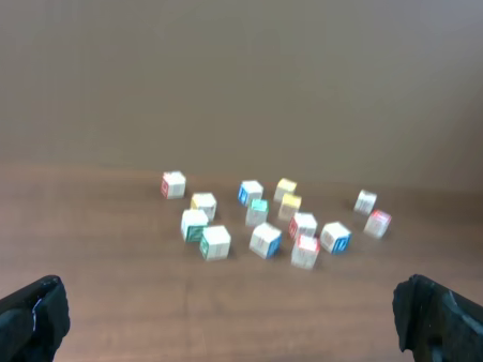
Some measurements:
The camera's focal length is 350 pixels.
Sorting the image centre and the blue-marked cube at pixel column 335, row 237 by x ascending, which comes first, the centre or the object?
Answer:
the centre
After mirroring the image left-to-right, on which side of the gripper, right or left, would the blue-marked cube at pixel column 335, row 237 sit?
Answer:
left
